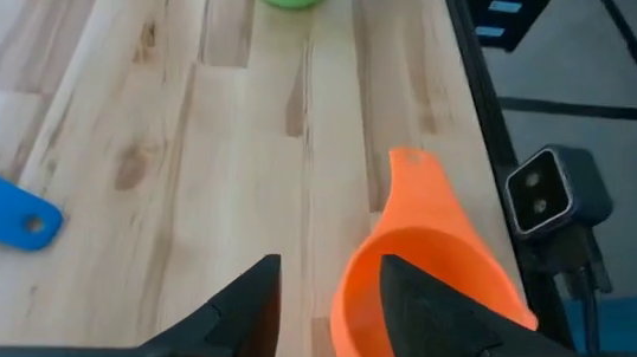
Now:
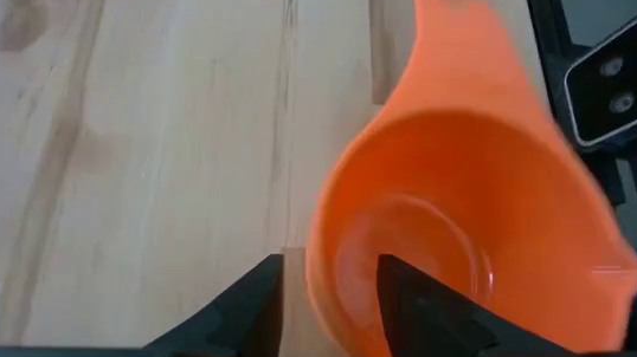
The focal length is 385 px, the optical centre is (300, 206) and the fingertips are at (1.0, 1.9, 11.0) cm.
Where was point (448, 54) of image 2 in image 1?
[412, 194]
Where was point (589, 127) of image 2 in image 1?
[524, 219]
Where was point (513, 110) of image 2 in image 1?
[454, 227]
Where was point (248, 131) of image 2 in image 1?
[283, 234]
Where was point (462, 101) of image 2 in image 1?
[422, 224]
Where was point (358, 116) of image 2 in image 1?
[360, 220]
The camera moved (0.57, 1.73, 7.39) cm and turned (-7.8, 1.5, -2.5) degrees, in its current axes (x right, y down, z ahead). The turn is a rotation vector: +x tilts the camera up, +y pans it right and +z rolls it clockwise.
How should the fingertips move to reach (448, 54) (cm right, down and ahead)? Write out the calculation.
Match in image 1: (412, 194)
Lens distortion: small
Without the rotation = (412, 194) rotated by (7.8, -1.5, 2.5) degrees = (404, 146)
Parallax in y = 146 - 54 = 92 px
Pixels from centre = 146 - 206 = -60 px
Depth = (focal length * move down - pixels from centre * move ahead) / parallax = (385 * 1.73 - (-60) * 7.39) / 92 = (666.05 - (-443.4)) / 92 = 1109.45 / 92 = 12.1 cm
Right of the camera = (x - centre x) * depth / focal length = (448 - 300) * 12.1 / 385 = 4.7 cm
Down from the camera = (y - centre y) * depth / focal length = (54 - 206) * 12.1 / 385 = -4.8 cm
Offset = (right, down, depth) - fingertips = (4.7, -4.8, 12.1) - (1.0, 1.9, 11.0) = (3.7, -6.7, 1.1) cm
If I closed now, would that point be between the fingertips? no
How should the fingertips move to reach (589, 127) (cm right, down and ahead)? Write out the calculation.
Match in image 1: (524, 219)
Lens distortion: small
Without the rotation = (524, 219) rotated by (7.8, -1.5, 2.5) degrees = (512, 176)
Parallax in x = 512 - 589 = -77 px
Pixels from centre = 512 - 300 = 212 px
Depth = (focal length * move right - pixels from centre * move ahead) / parallax = (385 * 0.57 - 212 * 7.39) / (-77) = (219.45 - 1566.68) / (-77) = -1347.23 / (-77) = 17.5 cm
Right of the camera ~ 13.3 cm
Down from the camera ~ -3.7 cm
Offset = (right, down, depth) - fingertips = (13.3, -3.7, 17.5) - (1.0, 1.9, 11.0) = (12.3, -5.6, 6.5) cm
If I closed now, would that point be between the fingertips? no
